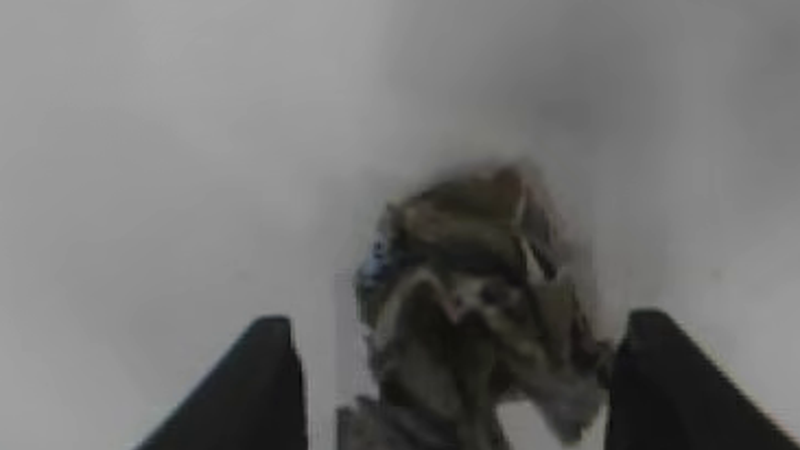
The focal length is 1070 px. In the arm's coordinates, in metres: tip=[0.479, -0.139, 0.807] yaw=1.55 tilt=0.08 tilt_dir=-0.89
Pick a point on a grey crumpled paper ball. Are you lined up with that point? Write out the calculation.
Grey crumpled paper ball: at (457, 383)
Spot straight below the gripper: (451, 344)
Error right in the image: about 0.000 m
Error up in the image: about -0.001 m
Image right, in the arm's axes = (cos(yaw), sin(yaw)) = (cos(1.55), sin(1.55)) = (0.021, 1.000)
Image up, in the arm's axes = (-sin(yaw), cos(yaw)) = (-1.000, 0.021)
Move = error right * image right + error up * image up = 0.000 * (0.021, 1.000) + (-0.001) * (-1.000, 0.021) = (0.001, 0.000) m
Goal = tip + move = (0.479, -0.139) + (0.001, 0.000) = (0.480, -0.139) m
Length of the move = sqrt(0.001^2 + 0.000^2) = 0.001 m
Lined up (within 0.02 m)? 0.001 < 0.02, so yes
